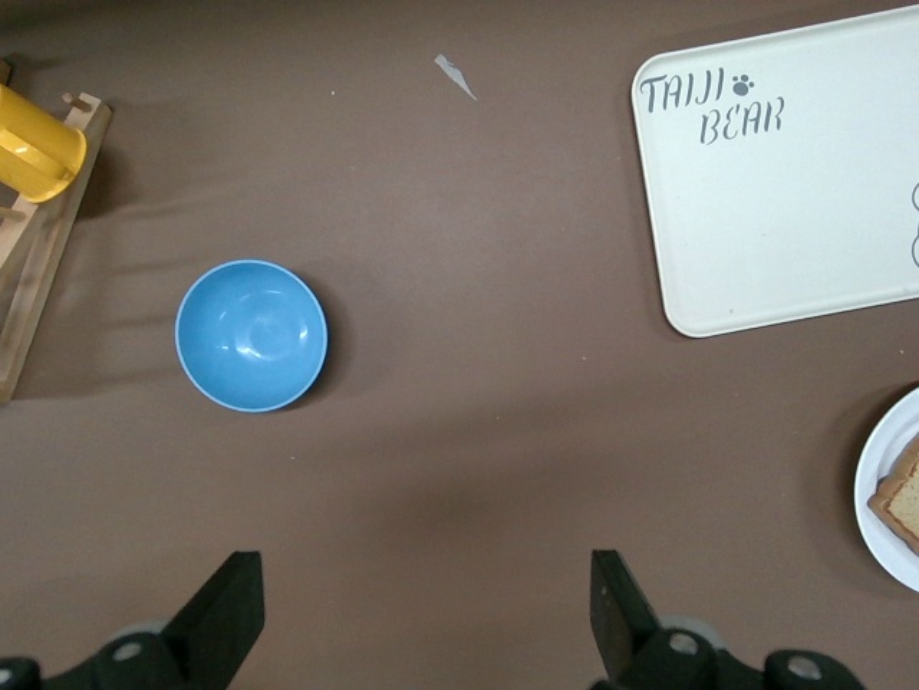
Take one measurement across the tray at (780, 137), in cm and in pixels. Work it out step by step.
Real size: about 26.3 cm
Opposite edges: (769, 35), (819, 314)
Size in the image = sqrt((819 - 769)^2 + (314 - 35)^2) = 283 px
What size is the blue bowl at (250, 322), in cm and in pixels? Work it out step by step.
Real size: about 13.5 cm
Opposite edges: (251, 260), (251, 411)
Size in the image = 411 - 260 = 151 px
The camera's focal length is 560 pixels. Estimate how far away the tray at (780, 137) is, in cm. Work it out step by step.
Depth = focal length * real size / size in the image = 560 * 26.3 / 283 = 52.0 cm
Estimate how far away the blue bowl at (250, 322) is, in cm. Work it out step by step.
Depth = focal length * real size / size in the image = 560 * 13.5 / 151 = 50.1 cm
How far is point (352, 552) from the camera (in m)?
0.551
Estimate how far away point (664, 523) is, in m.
0.547
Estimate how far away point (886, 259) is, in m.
0.525
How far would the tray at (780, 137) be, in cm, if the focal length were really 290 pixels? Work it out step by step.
Depth = focal length * real size / size in the image = 290 * 26.3 / 283 = 27.0 cm
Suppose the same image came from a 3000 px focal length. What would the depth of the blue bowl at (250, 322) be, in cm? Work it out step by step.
Depth = focal length * real size / size in the image = 3000 * 13.5 / 151 = 268.2 cm
